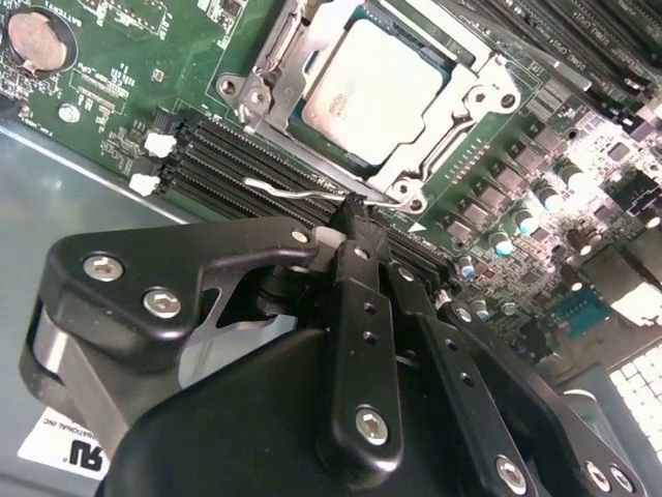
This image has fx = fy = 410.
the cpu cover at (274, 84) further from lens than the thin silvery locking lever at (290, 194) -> No.
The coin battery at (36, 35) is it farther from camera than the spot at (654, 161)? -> No.
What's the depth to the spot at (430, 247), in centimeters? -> The spot at (430, 247) sits about 20.0 cm away.
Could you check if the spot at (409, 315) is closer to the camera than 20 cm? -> Yes.
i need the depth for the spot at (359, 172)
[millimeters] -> Roughly 176 mm from the viewpoint.
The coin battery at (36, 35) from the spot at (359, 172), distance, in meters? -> ~0.131 m
